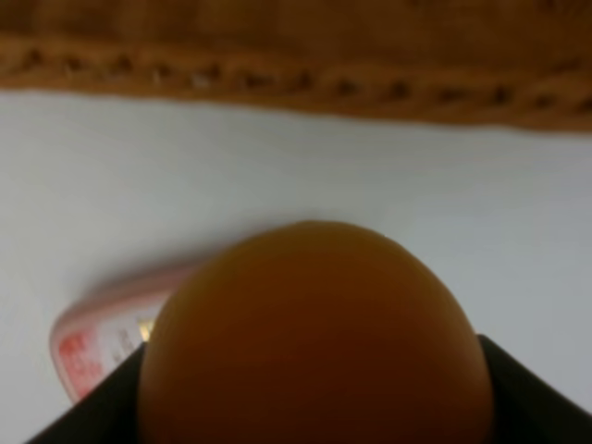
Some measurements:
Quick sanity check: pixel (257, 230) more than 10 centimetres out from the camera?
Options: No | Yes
Yes
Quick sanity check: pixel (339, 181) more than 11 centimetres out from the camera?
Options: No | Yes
Yes
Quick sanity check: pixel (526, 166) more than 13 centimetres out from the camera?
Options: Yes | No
Yes
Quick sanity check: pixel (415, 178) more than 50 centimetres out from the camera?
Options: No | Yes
No
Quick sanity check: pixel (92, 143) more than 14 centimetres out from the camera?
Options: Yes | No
Yes
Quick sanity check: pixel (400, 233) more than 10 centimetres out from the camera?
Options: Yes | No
Yes
